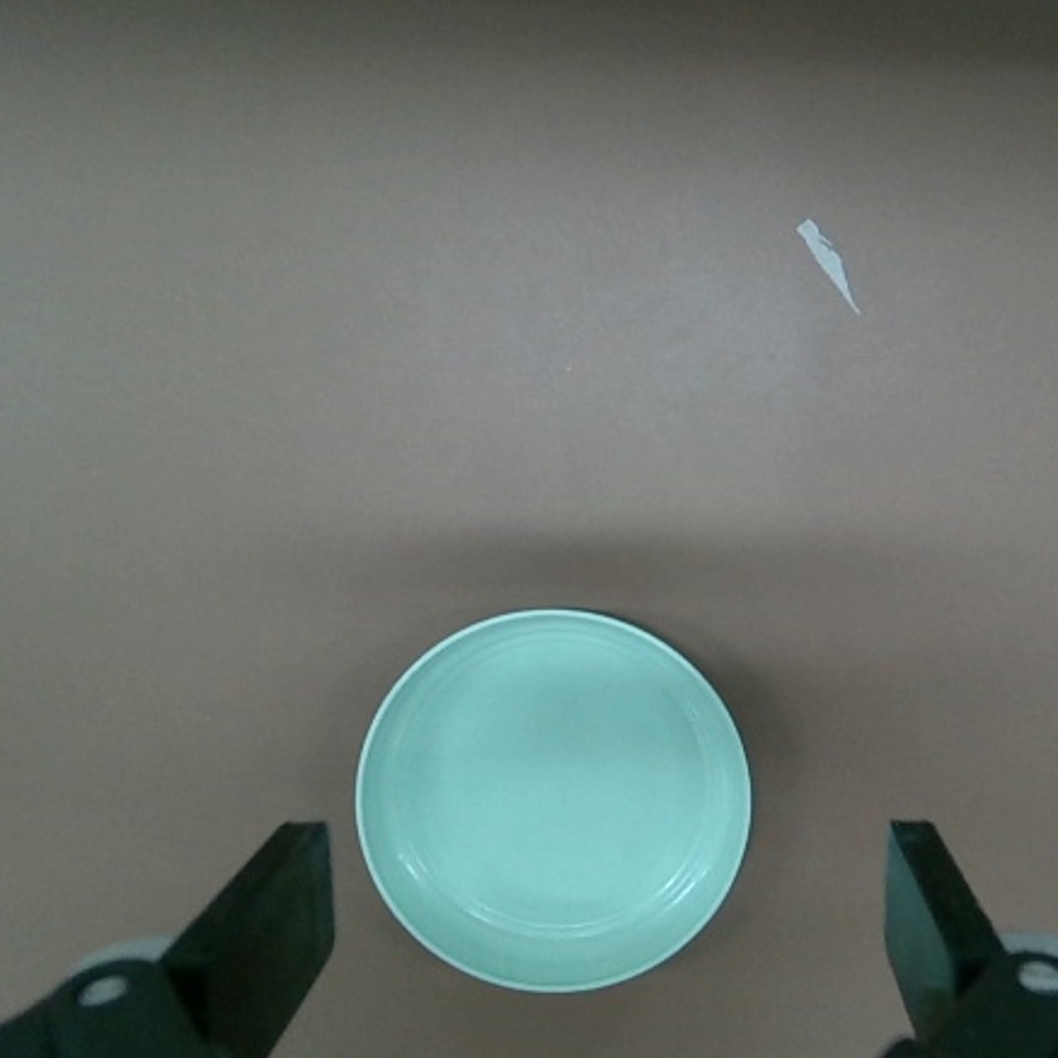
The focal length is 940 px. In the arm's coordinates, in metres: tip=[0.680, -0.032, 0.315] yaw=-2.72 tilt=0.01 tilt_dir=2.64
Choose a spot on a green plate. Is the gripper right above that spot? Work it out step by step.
Green plate: pixel (553, 778)
Going straight down, the gripper lands at: (649, 549)
Error right in the picture ≈ -0.053 m
Error up in the picture ≈ -0.119 m
Picture right, in the arm's axes = (cos(yaw), sin(yaw)) = (cos(-2.72), sin(-2.72)) = (-0.912, -0.409)
Picture up, in the arm's axes = (-sin(yaw), cos(yaw)) = (0.409, -0.912)
Move = error right × picture right + error up × picture up = -0.053 × (-0.912, -0.409) + (-0.119) × (0.409, -0.912) = (0.000, 0.130) m
Goal = tip + move = (0.680, -0.032) + (0.000, 0.130) = (0.680, 0.098) m
Distance to move = √(0.000² + 0.130²) = 0.130 m
Lined up (within 0.02 m)? 0.130 ≥ 0.02, so no
